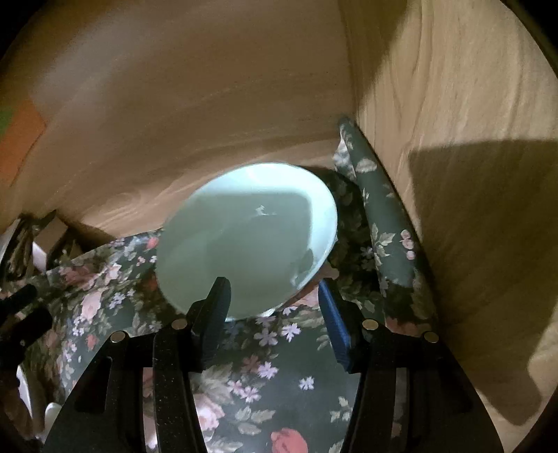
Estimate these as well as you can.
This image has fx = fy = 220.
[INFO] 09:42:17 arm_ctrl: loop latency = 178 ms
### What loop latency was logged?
The logged loop latency was 178 ms.

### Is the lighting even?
No, there are shadows at the right.

### Please identify which of the pale green bowl at (x=243, y=240) and the surface at (x=441, y=221) is nearest the camera. Answer in a sentence.
It looks like the surface at (x=441, y=221) is nearer.

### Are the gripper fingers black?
Yes, the gripper fingers are black.

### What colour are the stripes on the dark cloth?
It's floral, not striped.

